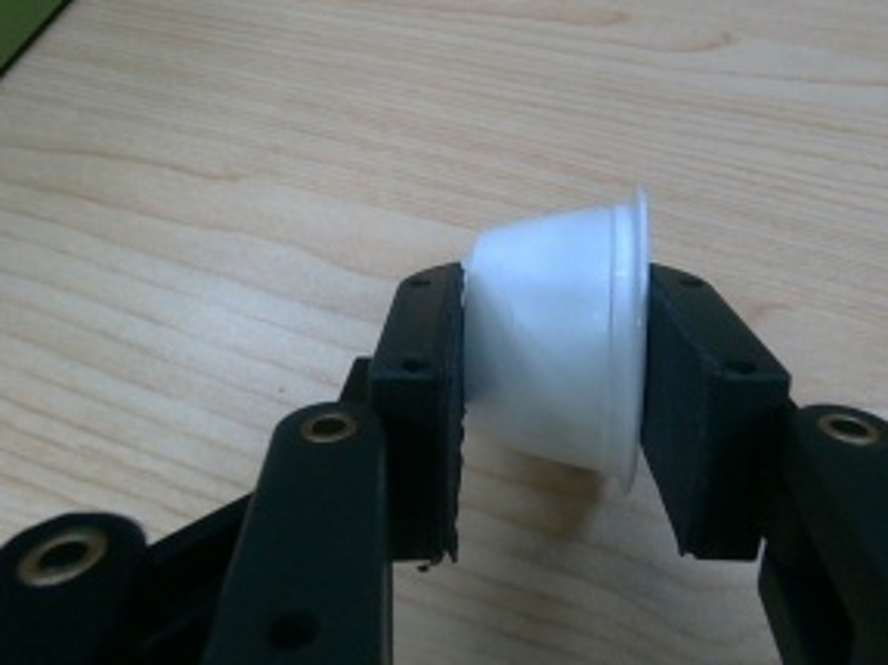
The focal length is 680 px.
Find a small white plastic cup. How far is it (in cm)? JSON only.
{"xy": [552, 267], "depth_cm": 9.6}
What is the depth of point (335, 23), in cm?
20.5
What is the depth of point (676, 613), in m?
0.12
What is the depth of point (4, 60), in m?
0.19
